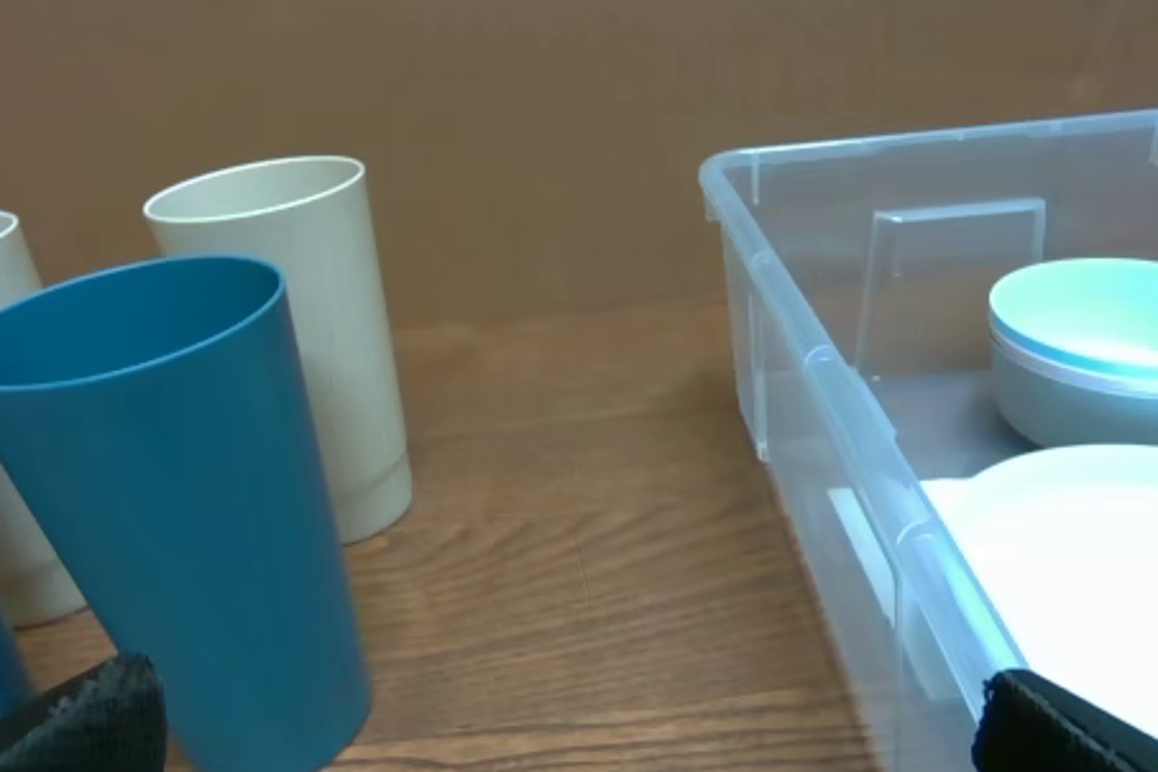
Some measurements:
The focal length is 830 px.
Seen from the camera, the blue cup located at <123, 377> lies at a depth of 19.9 cm.
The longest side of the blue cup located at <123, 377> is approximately 17.8 cm.
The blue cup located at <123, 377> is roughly 7.6 cm across.
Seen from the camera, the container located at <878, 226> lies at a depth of 43.5 cm.
